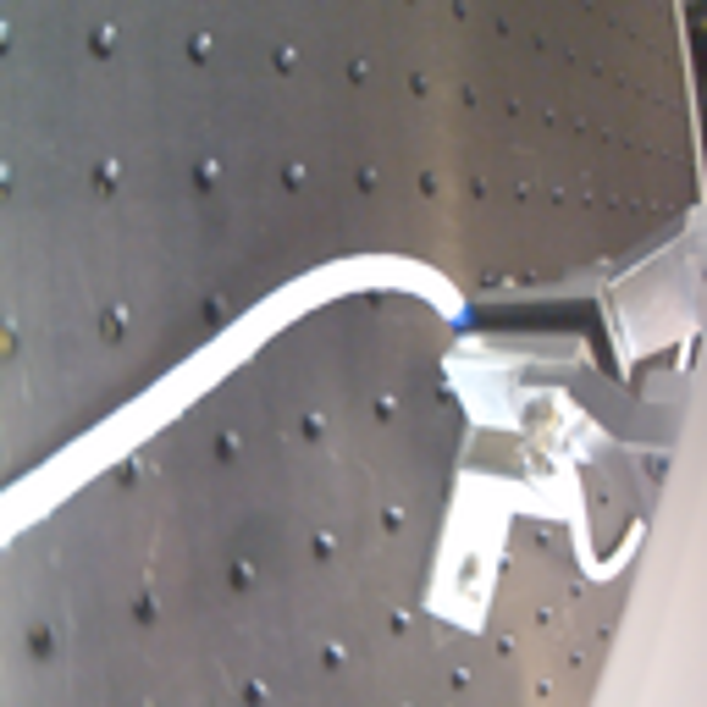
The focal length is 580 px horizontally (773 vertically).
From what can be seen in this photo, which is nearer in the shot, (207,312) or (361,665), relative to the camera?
(207,312)

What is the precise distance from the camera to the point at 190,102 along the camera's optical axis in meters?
0.13

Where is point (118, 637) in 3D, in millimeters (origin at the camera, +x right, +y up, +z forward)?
(-52, -48, 118)

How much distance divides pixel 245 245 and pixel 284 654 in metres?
0.08

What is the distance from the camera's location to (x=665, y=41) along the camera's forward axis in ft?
0.99

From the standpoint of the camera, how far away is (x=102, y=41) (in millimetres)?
118

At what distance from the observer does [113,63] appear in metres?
0.12

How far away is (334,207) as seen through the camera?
155mm

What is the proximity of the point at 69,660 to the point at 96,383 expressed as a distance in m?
0.05

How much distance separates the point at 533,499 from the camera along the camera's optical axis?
171mm

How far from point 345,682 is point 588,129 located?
198 mm

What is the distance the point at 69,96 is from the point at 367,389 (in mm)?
96

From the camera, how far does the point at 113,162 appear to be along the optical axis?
120 millimetres

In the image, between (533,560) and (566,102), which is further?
(566,102)

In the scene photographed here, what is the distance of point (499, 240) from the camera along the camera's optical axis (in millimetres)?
196

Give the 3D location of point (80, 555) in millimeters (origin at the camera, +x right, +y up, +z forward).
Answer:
(-58, -33, 114)

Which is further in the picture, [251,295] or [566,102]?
[566,102]

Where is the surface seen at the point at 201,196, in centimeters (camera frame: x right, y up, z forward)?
(-3.5, 2.8, 13.2)

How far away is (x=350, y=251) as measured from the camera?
15.8 cm

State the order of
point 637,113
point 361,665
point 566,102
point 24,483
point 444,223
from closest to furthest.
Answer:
point 24,483, point 361,665, point 444,223, point 566,102, point 637,113

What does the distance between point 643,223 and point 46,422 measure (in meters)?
0.27

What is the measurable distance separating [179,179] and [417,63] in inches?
3.38

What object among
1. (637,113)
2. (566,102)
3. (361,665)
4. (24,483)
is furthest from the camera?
(637,113)
